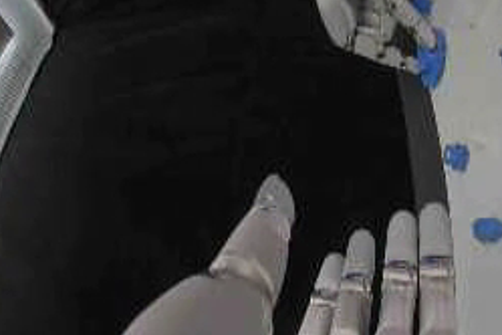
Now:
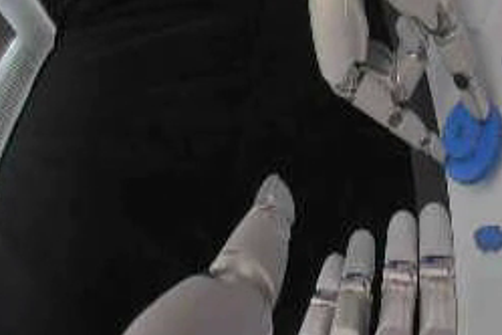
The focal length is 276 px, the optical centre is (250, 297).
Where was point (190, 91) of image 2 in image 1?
[189, 91]
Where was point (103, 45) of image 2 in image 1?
[103, 45]
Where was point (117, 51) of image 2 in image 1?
[117, 51]
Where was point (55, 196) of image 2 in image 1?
[54, 196]
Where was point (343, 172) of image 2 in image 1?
[342, 171]
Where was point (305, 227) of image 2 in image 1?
[305, 227]
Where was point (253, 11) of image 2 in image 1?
[251, 11]
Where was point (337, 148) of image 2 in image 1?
[336, 147]
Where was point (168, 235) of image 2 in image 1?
[167, 234]
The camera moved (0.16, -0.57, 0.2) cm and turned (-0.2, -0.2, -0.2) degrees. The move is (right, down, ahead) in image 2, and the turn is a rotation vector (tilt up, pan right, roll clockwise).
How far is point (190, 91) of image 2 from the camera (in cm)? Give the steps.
Match in image 1: (189, 91)
Lens distortion: too large to triangulate
Depth: about 92.9 cm
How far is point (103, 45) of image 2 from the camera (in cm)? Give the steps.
Match in image 1: (103, 45)
Lens distortion: too large to triangulate
Depth: about 111.6 cm
